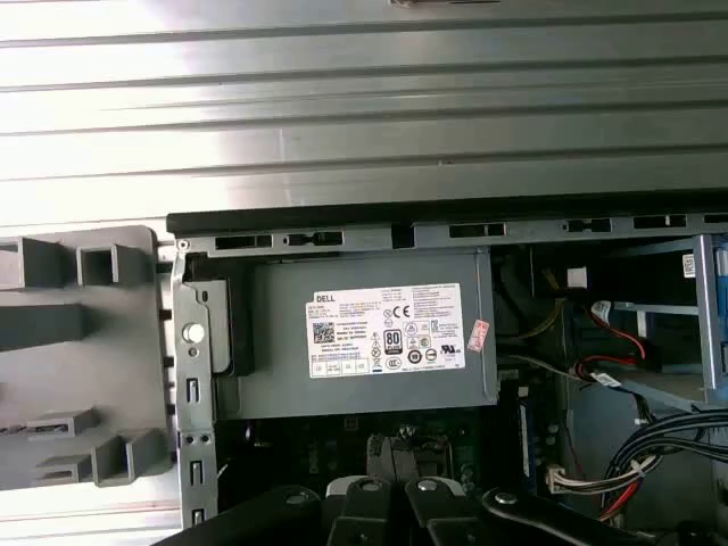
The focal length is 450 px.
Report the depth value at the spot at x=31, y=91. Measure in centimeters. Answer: 38.1
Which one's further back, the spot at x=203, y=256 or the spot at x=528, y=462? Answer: spot at x=528, y=462
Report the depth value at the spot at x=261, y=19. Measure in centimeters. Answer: 38.4
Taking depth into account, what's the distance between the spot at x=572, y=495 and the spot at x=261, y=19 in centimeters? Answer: 46.2
